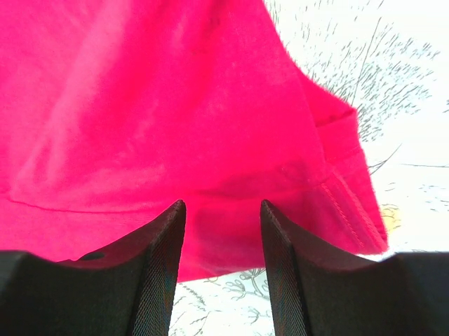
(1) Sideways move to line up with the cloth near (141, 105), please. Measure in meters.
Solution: Close to 0.05 meters to the left.
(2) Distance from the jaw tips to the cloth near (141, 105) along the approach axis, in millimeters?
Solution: 50 millimeters.
